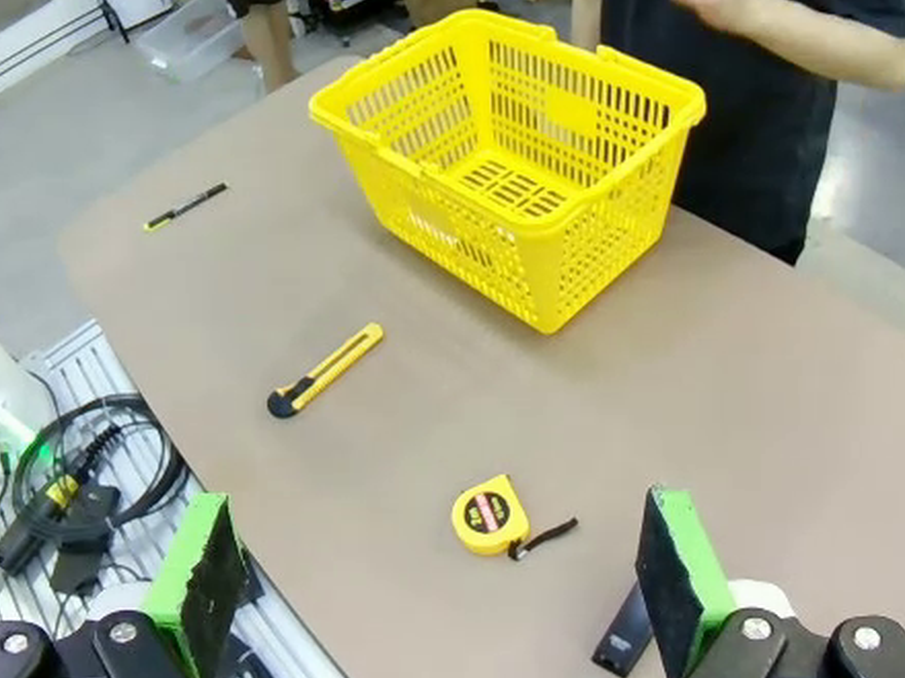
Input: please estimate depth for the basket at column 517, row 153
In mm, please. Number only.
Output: 929
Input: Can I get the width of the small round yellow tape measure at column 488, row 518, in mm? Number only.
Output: 60
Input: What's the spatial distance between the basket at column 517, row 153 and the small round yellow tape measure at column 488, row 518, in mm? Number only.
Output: 491
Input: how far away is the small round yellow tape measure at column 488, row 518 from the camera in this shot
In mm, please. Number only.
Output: 600
